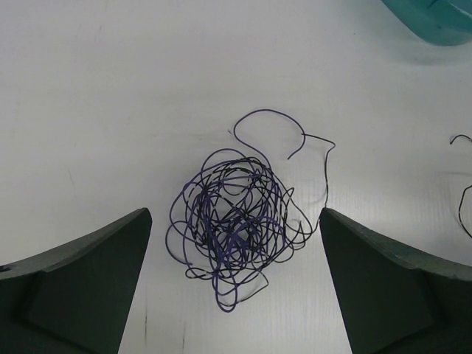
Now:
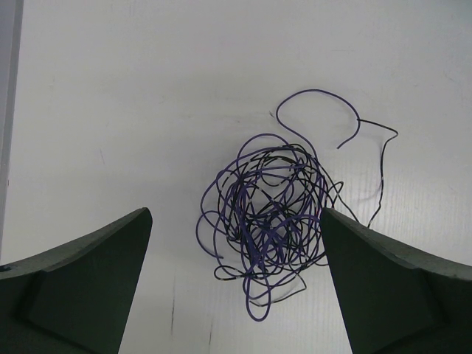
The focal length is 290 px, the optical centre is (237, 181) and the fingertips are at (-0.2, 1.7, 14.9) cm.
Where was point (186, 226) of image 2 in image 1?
[155, 238]
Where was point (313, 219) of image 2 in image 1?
[270, 221]
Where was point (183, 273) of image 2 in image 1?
[155, 282]
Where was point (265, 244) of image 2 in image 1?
[230, 246]
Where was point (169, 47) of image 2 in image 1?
[133, 71]
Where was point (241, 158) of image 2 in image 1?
[204, 171]
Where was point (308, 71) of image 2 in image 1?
[259, 94]
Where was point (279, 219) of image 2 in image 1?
[241, 223]
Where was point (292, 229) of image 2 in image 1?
[253, 231]
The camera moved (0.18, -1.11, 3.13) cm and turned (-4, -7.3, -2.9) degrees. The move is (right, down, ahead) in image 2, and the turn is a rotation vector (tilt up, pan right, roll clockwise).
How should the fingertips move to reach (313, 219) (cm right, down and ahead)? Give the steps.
Match in image 1: (270, 221)
Lens distortion: small
Without the rotation = (270, 221) rotated by (4, 7.3, 2.9) degrees = (306, 204)
Disparity in y = 204 - 219 = -15 px
Pixels from centre = 204 - 181 = 23 px
Depth = (focal length · move down - pixels from centre · move ahead) / disparity = (290 · (-1.11) - 23 · 3.13) / (-15) = (-321.9 - 71.99) / (-15) = -393.89 / (-15) = 26.3 cm
Right of the camera = (x - centre x) · depth / focal length = (313 - 237) · 26.3 / 290 = 6.9 cm
Down from the camera = (y - centre y) · depth / focal length = (219 - 181) · 26.3 / 290 = 3.4 cm
From the fingertips = (right, down, depth) - fingertips = (6.9, 3.4, 26.3) - (-0.2, 1.7, 14.9) = (7.1, 1.7, 11.4) cm
Between the fingers? no
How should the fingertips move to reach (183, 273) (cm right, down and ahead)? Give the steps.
Match in image 1: (155, 282)
Lens distortion: small
Without the rotation = (155, 282) rotated by (4, 7.3, 2.9) degrees = (191, 254)
Disparity in y = 254 - 273 = -19 px
Pixels from centre = 254 - 181 = 73 px
Depth = (focal length · move down - pixels from centre · move ahead) / disparity = (290 · (-1.11) - 73 · 3.13) / (-19) = (-321.9 - 228.49) / (-19) = -550.39 / (-19) = 29.0 cm
Right of the camera = (x - centre x) · depth / focal length = (183 - 237) · 29.0 / 290 = -5.4 cm
Down from the camera = (y - centre y) · depth / focal length = (273 - 181) · 29.0 / 290 = 9.2 cm
From the fingertips = (right, down, depth) - fingertips = (-5.4, 9.2, 29.0) - (-0.2, 1.7, 14.9) = (-5.2, 7.5, 14.1) cm
Between the fingers? no
